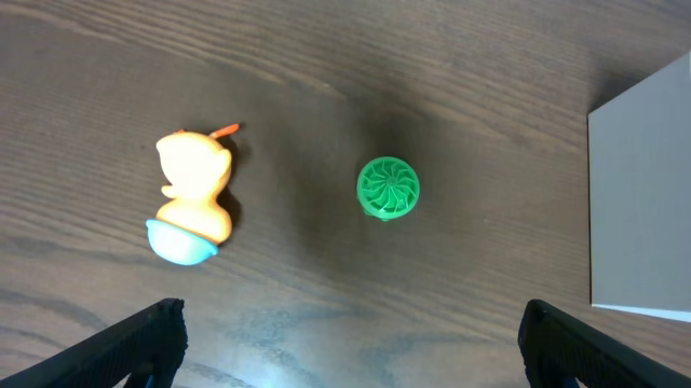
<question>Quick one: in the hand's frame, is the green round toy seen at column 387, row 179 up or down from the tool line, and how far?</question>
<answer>Down by 4.2 cm.</answer>
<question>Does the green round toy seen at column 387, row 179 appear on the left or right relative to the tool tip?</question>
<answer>Right.</answer>
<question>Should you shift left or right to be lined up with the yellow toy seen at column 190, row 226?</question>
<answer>Left.</answer>
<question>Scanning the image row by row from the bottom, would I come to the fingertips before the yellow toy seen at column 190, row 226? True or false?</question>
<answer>True.</answer>
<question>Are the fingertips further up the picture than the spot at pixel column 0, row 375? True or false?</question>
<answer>True.</answer>
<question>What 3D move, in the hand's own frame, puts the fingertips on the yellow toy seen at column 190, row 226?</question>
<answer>Left by 11.3 cm, down by 5.9 cm, forward by 14.4 cm.</answer>
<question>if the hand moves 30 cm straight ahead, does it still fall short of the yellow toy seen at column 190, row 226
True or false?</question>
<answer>False.</answer>
